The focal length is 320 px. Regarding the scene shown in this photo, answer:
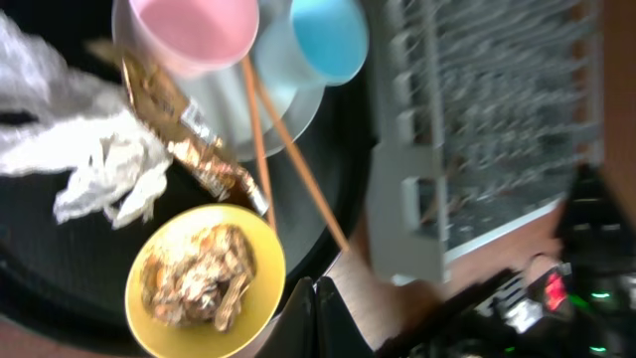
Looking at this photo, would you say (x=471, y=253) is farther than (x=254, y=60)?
Yes

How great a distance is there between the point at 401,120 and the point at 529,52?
0.325 meters

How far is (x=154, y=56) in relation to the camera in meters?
0.206

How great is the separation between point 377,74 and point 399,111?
54 mm

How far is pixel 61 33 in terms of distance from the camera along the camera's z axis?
229 millimetres

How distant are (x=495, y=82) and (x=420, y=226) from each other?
290mm

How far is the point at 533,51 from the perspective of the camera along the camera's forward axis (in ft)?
1.692

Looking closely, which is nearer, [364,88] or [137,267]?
[137,267]

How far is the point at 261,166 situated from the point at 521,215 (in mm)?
430

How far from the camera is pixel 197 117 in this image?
23.7 centimetres

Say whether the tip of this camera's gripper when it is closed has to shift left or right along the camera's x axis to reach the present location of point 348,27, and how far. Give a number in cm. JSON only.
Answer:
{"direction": "right", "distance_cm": 2.6}

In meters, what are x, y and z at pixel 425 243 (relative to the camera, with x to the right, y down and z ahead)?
(0.113, 0.066, 0.339)

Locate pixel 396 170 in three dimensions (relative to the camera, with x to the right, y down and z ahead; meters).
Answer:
(0.087, -0.011, 0.361)

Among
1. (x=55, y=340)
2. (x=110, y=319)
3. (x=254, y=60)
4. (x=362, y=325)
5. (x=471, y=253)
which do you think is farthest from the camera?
(x=471, y=253)

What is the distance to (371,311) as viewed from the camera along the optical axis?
1.338ft

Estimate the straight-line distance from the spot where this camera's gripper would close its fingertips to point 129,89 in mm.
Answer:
190

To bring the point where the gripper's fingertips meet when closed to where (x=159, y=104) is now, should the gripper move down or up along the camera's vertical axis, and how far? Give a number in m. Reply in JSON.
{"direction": "up", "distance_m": 0.085}

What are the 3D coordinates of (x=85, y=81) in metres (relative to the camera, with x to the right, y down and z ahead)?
(-0.166, -0.071, 0.228)

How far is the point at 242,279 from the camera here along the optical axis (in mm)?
279

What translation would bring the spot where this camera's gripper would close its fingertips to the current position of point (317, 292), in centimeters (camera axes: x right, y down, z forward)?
(0.1, -0.5, -1.4)

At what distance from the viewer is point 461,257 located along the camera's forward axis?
51.8 cm

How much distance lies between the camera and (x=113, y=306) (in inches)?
9.71

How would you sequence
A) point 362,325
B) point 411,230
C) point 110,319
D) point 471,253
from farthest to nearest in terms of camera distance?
point 471,253 → point 362,325 → point 411,230 → point 110,319

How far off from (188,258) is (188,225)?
2.7 centimetres

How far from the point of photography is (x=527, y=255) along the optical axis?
0.653 meters

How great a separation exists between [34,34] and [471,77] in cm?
48.0

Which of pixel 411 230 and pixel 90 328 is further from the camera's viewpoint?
pixel 411 230
